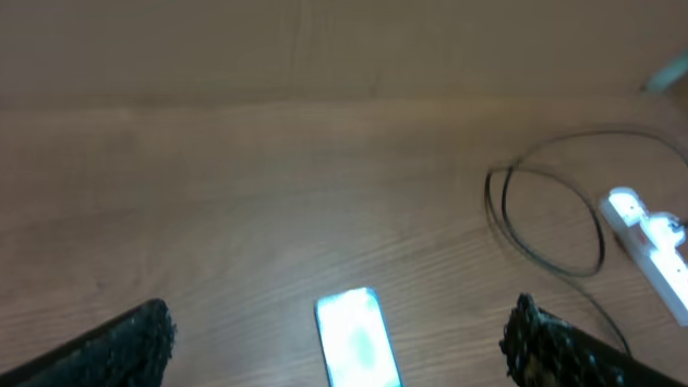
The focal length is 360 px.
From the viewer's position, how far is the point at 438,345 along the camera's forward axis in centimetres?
41.8

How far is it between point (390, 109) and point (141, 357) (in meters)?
0.566

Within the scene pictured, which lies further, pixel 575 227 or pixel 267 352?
pixel 575 227

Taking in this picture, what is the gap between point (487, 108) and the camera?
2.169ft

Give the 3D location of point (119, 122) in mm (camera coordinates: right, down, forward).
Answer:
(-306, -97, 480)

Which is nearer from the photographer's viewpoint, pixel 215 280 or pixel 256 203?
pixel 215 280

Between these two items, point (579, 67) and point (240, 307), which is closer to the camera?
point (240, 307)

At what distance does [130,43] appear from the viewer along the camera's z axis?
0.427 meters

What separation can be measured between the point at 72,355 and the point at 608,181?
0.774m

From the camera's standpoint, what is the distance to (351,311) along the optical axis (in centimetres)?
40.8

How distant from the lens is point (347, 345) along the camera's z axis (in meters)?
0.389

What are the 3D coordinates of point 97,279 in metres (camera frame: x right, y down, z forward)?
(-0.264, 0.092, 0.377)

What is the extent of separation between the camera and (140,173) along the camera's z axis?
0.448m

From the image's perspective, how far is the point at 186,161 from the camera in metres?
0.471

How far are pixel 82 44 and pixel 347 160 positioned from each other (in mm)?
356

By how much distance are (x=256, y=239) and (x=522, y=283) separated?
0.364 meters

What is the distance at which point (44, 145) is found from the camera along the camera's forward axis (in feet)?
1.447

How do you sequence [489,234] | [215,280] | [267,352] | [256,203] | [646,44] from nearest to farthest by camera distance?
[267,352]
[215,280]
[256,203]
[489,234]
[646,44]

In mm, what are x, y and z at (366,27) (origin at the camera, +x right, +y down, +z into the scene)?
(32, -232, 495)

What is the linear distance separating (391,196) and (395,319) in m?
0.172

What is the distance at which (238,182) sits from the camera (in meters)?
0.471

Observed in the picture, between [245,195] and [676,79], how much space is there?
0.991m

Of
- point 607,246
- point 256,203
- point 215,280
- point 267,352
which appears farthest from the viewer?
point 607,246
